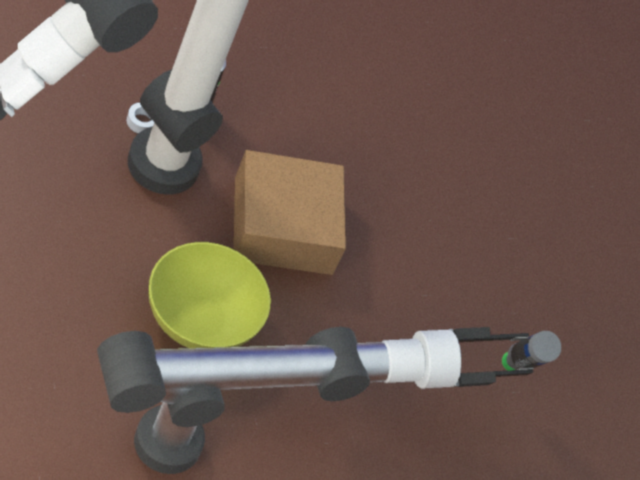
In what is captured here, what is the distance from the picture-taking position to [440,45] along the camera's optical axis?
10.179 ft

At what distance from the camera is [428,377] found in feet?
8.205

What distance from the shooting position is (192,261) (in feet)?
8.672

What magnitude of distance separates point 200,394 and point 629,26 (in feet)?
4.439

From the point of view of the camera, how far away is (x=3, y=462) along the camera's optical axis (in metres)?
2.407

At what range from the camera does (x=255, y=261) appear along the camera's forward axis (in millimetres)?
2712

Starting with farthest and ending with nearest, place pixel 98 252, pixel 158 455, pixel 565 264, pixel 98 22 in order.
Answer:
1. pixel 565 264
2. pixel 98 252
3. pixel 158 455
4. pixel 98 22

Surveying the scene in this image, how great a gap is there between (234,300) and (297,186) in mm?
216

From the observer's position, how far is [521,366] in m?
2.576

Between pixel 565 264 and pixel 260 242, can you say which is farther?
pixel 565 264

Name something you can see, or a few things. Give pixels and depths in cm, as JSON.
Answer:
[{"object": "bowl", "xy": [208, 296], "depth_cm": 265.3}]

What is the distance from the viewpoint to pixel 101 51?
288.0cm

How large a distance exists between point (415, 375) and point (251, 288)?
0.304m

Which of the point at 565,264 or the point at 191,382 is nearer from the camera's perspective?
the point at 191,382

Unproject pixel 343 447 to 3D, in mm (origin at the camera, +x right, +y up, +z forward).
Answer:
(35, -309, 2570)

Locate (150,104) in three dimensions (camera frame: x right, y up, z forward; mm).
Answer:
(-259, 207, 2643)

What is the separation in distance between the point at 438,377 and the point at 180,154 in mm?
550

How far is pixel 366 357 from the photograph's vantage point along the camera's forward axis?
2.480 metres
